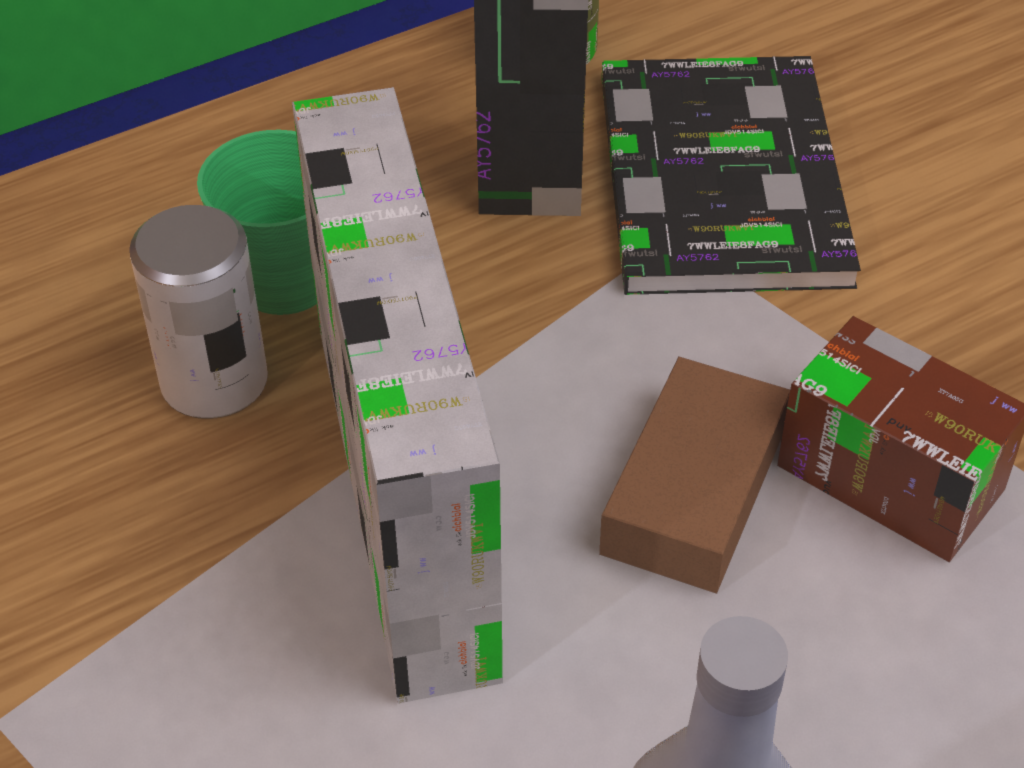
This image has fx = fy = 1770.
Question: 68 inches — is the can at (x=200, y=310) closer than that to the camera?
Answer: Yes

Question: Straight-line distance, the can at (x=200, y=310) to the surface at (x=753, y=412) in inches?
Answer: 12.7 inches

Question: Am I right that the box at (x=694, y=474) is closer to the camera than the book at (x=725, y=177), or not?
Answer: Yes

